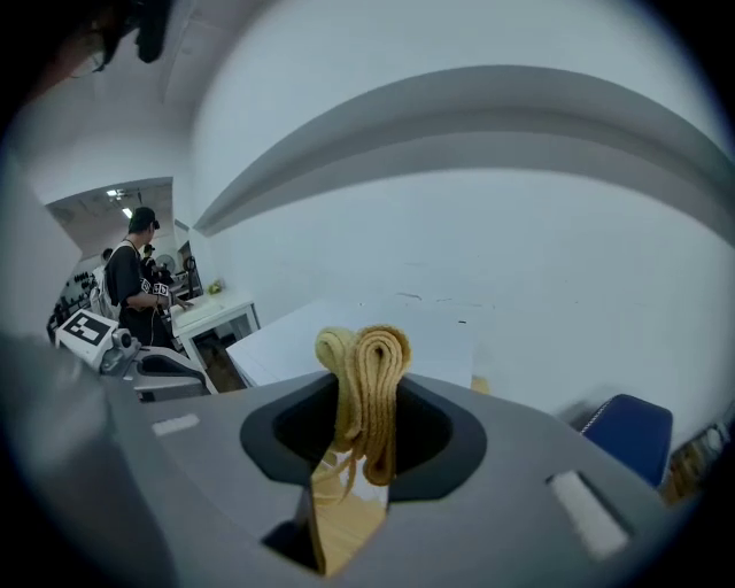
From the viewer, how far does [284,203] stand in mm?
699

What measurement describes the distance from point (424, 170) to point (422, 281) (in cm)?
30.6

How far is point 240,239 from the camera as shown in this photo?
3.420 ft

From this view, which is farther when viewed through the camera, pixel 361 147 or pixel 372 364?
pixel 361 147

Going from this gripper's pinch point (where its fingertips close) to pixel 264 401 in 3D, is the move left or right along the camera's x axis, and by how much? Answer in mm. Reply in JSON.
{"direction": "left", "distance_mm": 36}

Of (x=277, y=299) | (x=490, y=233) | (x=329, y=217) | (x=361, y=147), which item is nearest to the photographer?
(x=490, y=233)

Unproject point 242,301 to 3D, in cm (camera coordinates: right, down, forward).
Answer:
(-96.9, 9.0, 118.0)

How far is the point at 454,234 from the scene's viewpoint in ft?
1.328

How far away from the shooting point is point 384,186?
1.511 ft

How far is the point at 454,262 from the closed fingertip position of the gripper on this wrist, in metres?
0.414

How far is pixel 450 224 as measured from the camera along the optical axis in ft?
1.317

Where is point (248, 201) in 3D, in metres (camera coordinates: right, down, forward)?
(-0.722, -0.538, 0.867)

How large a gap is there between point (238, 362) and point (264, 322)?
1.057 metres

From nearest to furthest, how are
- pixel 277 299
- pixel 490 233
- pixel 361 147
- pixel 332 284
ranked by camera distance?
1. pixel 490 233
2. pixel 361 147
3. pixel 332 284
4. pixel 277 299

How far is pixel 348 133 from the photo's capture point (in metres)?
0.433

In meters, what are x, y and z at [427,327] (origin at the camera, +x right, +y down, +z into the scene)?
(0.119, 0.075, 0.327)

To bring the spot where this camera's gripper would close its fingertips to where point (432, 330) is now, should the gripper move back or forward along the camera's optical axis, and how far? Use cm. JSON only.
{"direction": "forward", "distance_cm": 21.0}

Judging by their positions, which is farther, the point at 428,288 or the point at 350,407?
the point at 428,288

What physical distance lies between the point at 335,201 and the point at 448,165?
0.370 metres

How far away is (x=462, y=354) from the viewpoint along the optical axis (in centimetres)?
24.4

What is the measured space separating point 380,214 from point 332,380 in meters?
0.493

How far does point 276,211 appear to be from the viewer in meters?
0.743

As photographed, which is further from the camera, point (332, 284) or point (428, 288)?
point (332, 284)

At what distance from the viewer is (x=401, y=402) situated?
3.21 inches

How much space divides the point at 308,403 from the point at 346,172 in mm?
620

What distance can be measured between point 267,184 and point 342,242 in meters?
0.579

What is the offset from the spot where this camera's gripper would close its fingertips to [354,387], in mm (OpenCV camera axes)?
(0, -2, -23)
